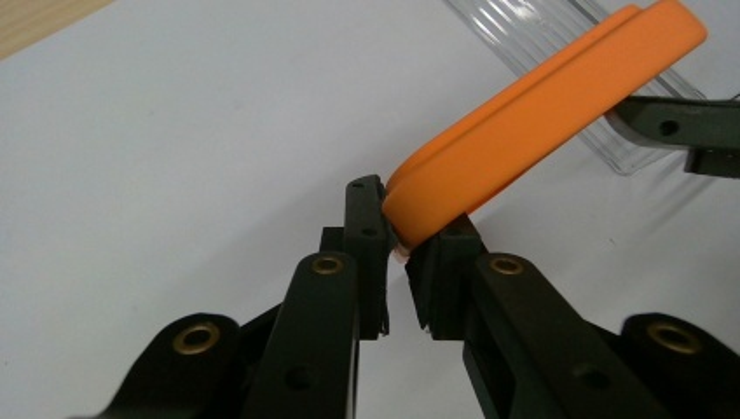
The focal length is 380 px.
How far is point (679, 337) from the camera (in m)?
0.061
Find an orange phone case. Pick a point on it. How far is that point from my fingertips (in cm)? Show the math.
Where the fingertips would meet: at (403, 216), depth ≈ 11.2 cm
Orange phone case: at (477, 157), depth ≈ 8.9 cm
Forward = object depth - fingertip depth = 8.9 - 11.2 = -2.3 cm
Right of the fingertips ≈ 1.5 cm
Down from the fingertips ≈ -1.4 cm
Total distance = √(forward² + right² + down²) = √((-2.3)² + 1.5² + (-1.4)²) = 3.1 cm
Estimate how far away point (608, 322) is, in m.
0.236
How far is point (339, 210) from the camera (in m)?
0.257
